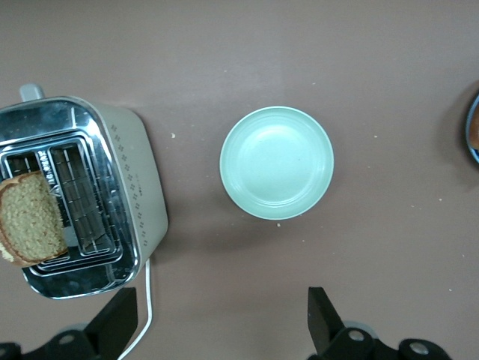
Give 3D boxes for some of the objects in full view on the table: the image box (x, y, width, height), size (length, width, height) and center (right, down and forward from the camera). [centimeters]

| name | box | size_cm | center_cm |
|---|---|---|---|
| mint green plate | [220, 106, 114, 114] | [19.5, 19.4, 2.0] | [6.6, -2.8, 52.2] |

